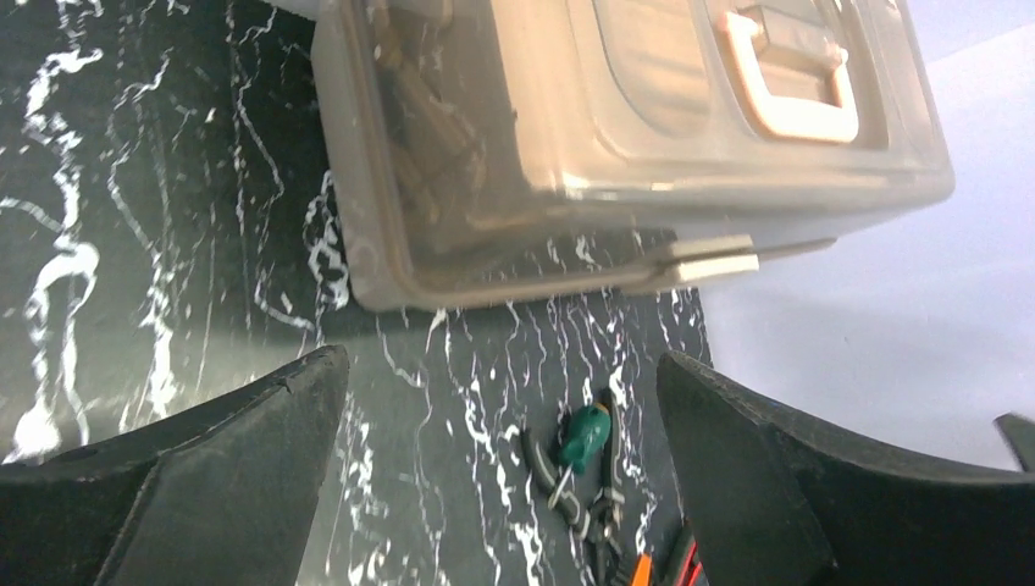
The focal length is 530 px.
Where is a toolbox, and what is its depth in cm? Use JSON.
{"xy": [634, 145], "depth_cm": 19.9}
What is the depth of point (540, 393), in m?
0.447
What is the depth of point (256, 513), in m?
0.098
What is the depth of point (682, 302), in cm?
67.7
